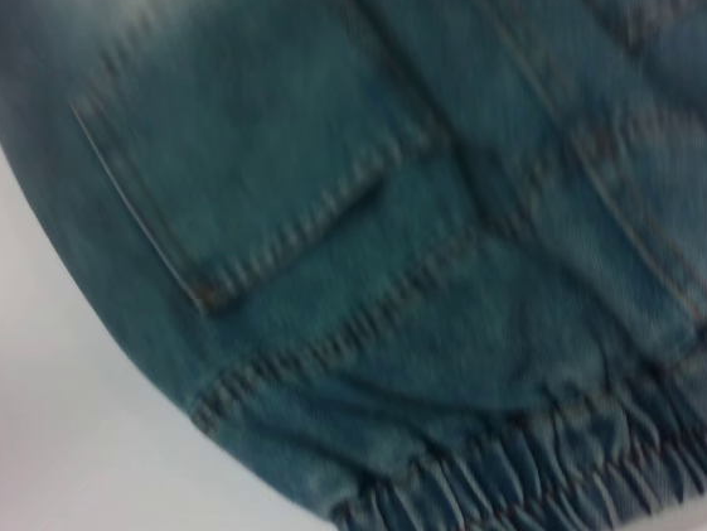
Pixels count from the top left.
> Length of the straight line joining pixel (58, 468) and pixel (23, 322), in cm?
approx 6.2 cm
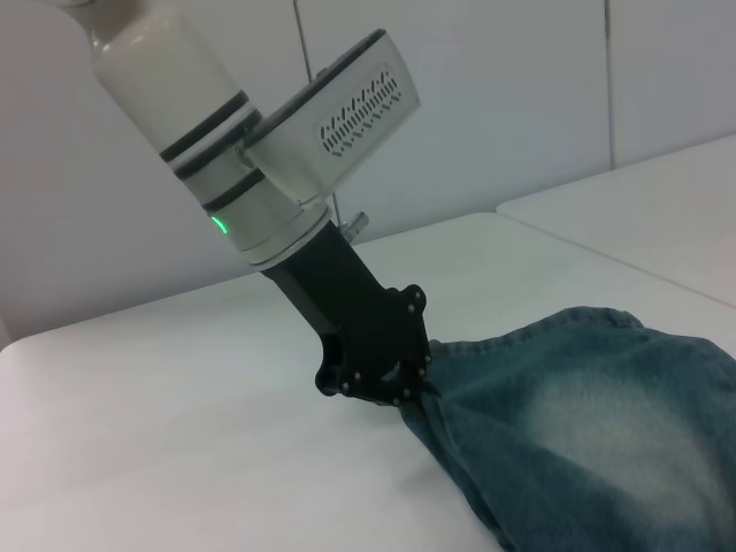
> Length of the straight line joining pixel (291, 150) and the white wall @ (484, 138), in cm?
approx 55.1 cm
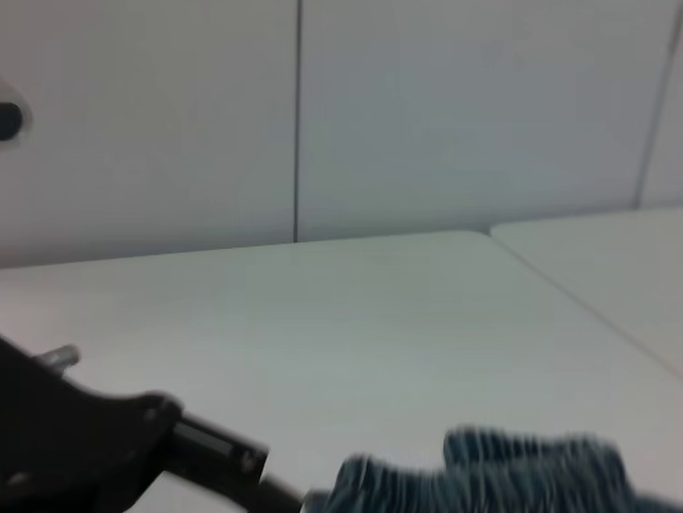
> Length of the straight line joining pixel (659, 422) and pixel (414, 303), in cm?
approx 20.4 cm
